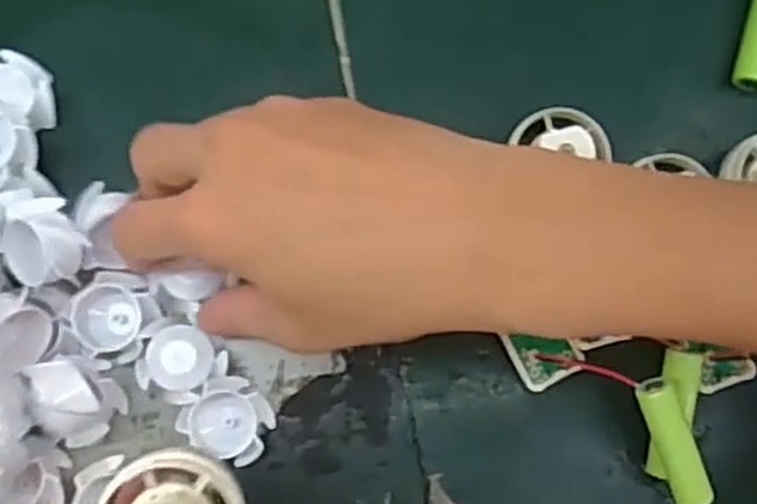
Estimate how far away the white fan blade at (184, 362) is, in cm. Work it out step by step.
Edge pixels: (149, 337), (212, 376)
Physical size ≈ 2.8 cm
Size in pixels = √((212 - 149)² + (376 - 337)²) = 74 px
Focal length ≈ 890 px
Distance from the camera = focal length · physical size / size in pixels = 890 · 2.8 / 74 = 33.7 cm
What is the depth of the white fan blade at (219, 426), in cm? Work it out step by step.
Edge pixels: (181, 408), (263, 447)
Physical size ≈ 3.4 cm
Size in pixels = √((263 - 181)² + (447 - 408)²) = 91 px
Distance from the camera = focal length · physical size / size in pixels = 890 · 3.4 / 91 = 33.3 cm
